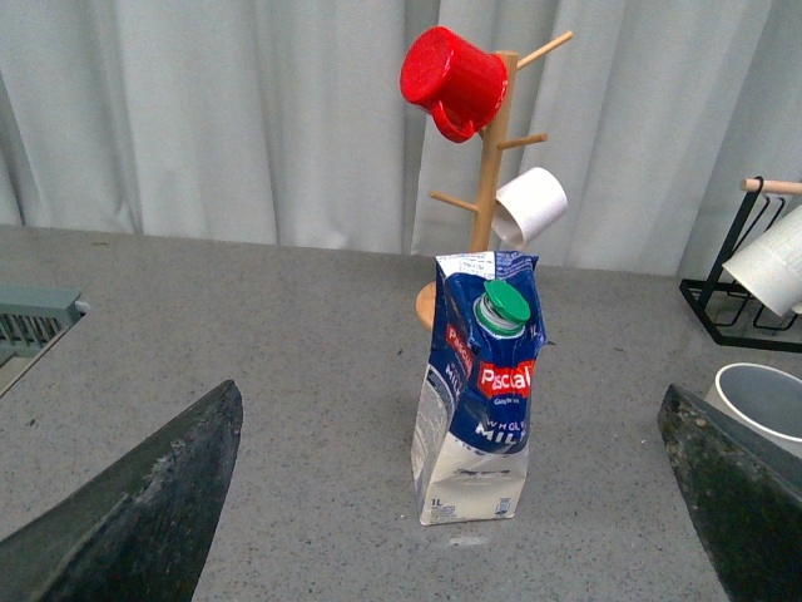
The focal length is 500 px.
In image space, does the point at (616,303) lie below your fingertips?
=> no
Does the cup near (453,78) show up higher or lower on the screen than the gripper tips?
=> higher
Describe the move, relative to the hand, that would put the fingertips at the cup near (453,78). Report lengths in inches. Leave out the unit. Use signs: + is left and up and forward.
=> -1.3, +1.0, +14.5
